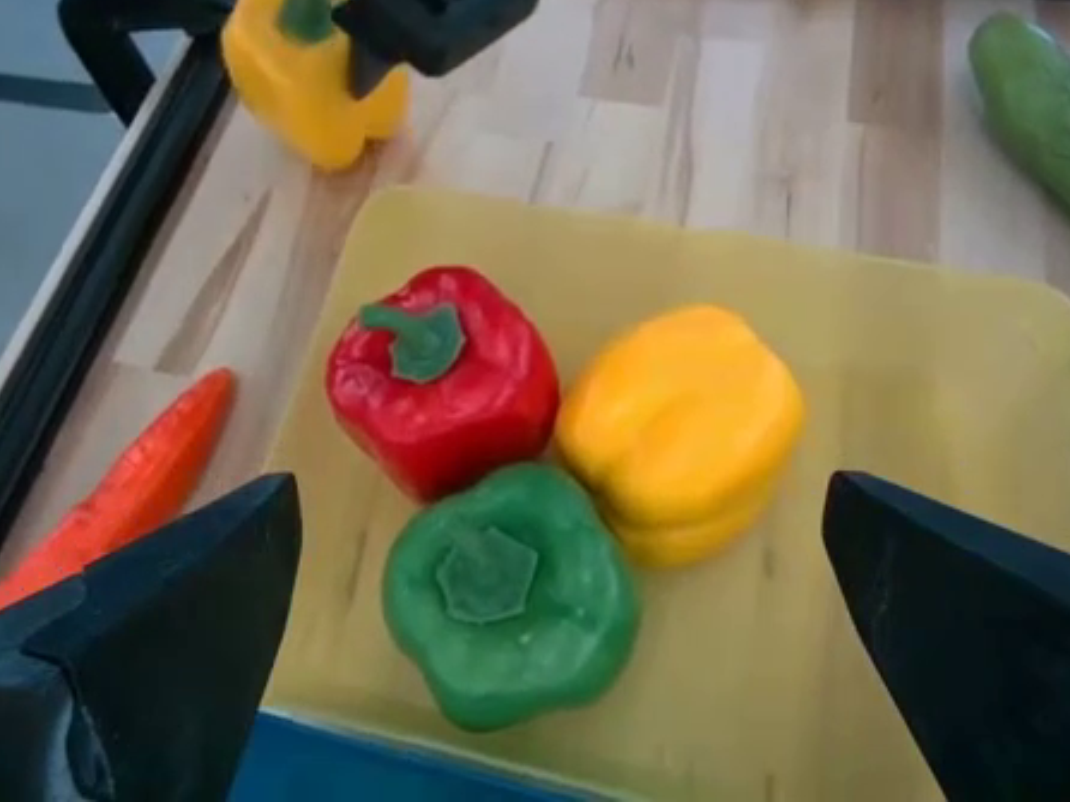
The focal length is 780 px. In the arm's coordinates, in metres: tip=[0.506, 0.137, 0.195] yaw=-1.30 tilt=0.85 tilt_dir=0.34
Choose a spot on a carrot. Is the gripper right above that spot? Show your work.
Carrot: at (111, 503)
Where the gripper would land: (564, 653)
Offset right in the image: about -0.171 m
Offset up in the image: about 0.065 m
Image right, in the arm's axes = (cos(yaw), sin(yaw)) = (cos(-1.30), sin(-1.30)) = (0.267, -0.964)
Image up, in the arm's axes = (-sin(yaw), cos(yaw)) = (0.964, 0.267)
Move = offset right * image right + offset up * image up = -0.171 * (0.267, -0.964) + 0.065 * (0.964, 0.267) = (0.017, 0.182) m
Goal = tip + move = (0.506, 0.137) + (0.017, 0.182) = (0.523, 0.319) m
Distance to move = sqrt(0.017^2 + 0.182^2) = 0.183 m
Lined up (within 0.02 m)? 0.183 >= 0.02, so no
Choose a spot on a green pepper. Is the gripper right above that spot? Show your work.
Green pepper: at (505, 591)
Where the gripper would land: (564, 653)
Offset right in the image: about -0.016 m
Offset up in the image: about 0.017 m
Image right, in the arm's axes = (cos(yaw), sin(yaw)) = (cos(-1.30), sin(-1.30)) = (0.267, -0.964)
Image up, in the arm's axes = (-sin(yaw), cos(yaw)) = (0.964, 0.267)
Move = offset right * image right + offset up * image up = -0.016 * (0.267, -0.964) + 0.017 * (0.964, 0.267) = (0.012, 0.020) m
Goal = tip + move = (0.506, 0.137) + (0.012, 0.020) = (0.518, 0.157) m
Distance to move = sqrt(0.012^2 + 0.020^2) = 0.023 m
Lined up (within 0.02 m)? 0.023 >= 0.02, so no
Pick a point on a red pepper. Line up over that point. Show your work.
Red pepper: at (435, 380)
Where the gripper would land: (564, 653)
Offset right in the image: about -0.037 m
Offset up in the image: about 0.083 m
Image right, in the arm's axes = (cos(yaw), sin(yaw)) = (cos(-1.30), sin(-1.30)) = (0.267, -0.964)
Image up, in the arm's axes = (-sin(yaw), cos(yaw)) = (0.964, 0.267)
Move = offset right * image right + offset up * image up = -0.037 * (0.267, -0.964) + 0.083 * (0.964, 0.267) = (0.070, 0.058) m
Goal = tip + move = (0.506, 0.137) + (0.070, 0.058) = (0.576, 0.195) m
Distance to move = sqrt(0.070^2 + 0.058^2) = 0.091 m
Lined up to begin with (within 0.02 m)? 0.091 >= 0.02, so no
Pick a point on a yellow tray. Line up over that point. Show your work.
Yellow tray: at (917, 394)
Where the gripper would land: (564, 653)
Offset right in the image: about 0.148 m
Offset up in the image: about 0.109 m
Image right, in the arm's axes = (cos(yaw), sin(yaw)) = (cos(-1.30), sin(-1.30)) = (0.267, -0.964)
Image up, in the arm's axes = (-sin(yaw), cos(yaw)) = (0.964, 0.267)
Move = offset right * image right + offset up * image up = 0.148 * (0.267, -0.964) + 0.109 * (0.964, 0.267) = (0.145, -0.114) m
Goal = tip + move = (0.506, 0.137) + (0.145, -0.114) = (0.651, 0.023) m
Distance to move = sqrt(0.145^2 + (-0.114)^2) = 0.184 m
Lined up to begin with (within 0.02 m)? 0.184 >= 0.02, so no
